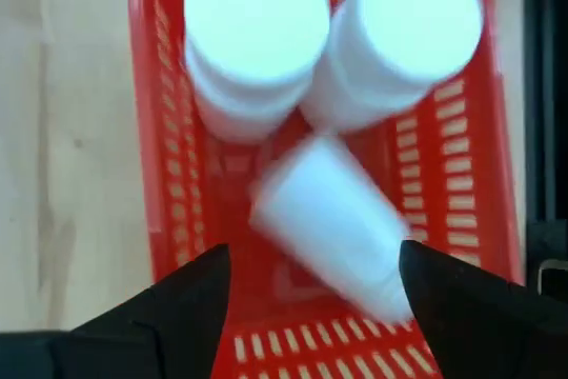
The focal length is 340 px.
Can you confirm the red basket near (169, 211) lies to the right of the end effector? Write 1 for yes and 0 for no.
0
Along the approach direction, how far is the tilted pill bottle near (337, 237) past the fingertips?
It's 1 cm.
